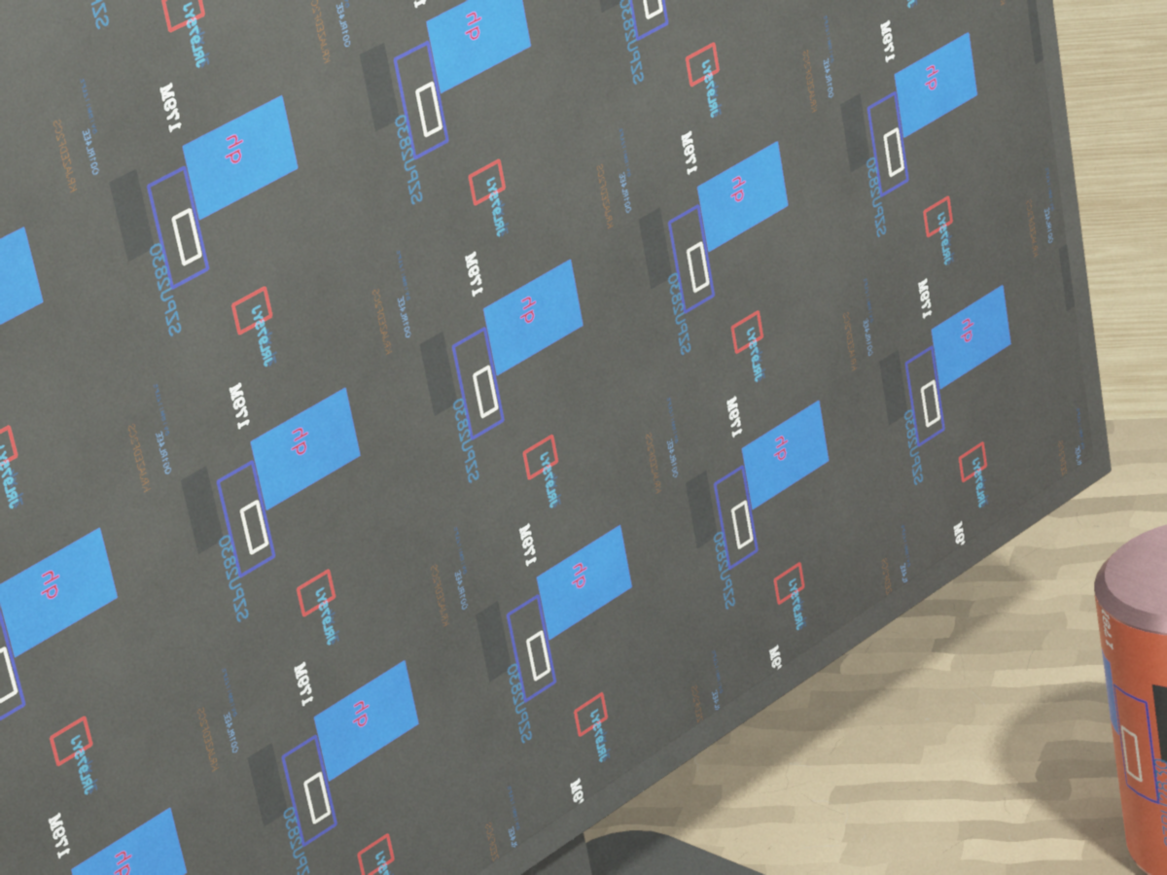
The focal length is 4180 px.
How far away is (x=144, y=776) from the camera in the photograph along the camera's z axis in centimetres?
121.7

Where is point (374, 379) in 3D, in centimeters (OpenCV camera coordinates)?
(-6.2, -1.7, 124.6)

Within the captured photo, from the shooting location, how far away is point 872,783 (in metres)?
1.510

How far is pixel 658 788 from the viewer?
1.531 meters

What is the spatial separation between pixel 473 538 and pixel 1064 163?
0.288 m

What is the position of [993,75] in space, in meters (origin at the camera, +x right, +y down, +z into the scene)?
(0.139, -0.123, 1.414)

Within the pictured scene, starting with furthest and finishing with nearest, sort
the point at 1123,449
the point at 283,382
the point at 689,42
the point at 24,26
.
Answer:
1. the point at 1123,449
2. the point at 689,42
3. the point at 283,382
4. the point at 24,26

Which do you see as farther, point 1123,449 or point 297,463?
point 1123,449

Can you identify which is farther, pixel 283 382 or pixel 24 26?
pixel 283 382

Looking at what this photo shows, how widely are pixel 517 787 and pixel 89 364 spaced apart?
0.239 m

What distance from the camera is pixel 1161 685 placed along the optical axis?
1.374 meters

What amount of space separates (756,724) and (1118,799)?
0.152 meters

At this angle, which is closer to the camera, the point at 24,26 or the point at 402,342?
the point at 24,26

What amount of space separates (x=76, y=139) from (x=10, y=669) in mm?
151

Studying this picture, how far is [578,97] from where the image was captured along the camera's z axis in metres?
1.279

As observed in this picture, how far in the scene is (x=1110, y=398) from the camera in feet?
10.262

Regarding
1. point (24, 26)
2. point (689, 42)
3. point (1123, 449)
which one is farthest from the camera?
point (1123, 449)

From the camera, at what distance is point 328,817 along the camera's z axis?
127.3 cm

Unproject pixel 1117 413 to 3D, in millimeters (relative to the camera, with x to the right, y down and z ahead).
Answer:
(397, -18, 3104)

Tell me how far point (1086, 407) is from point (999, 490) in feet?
0.167

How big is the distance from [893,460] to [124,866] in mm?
335

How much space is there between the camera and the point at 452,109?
124.3 cm

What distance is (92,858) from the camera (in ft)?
3.970
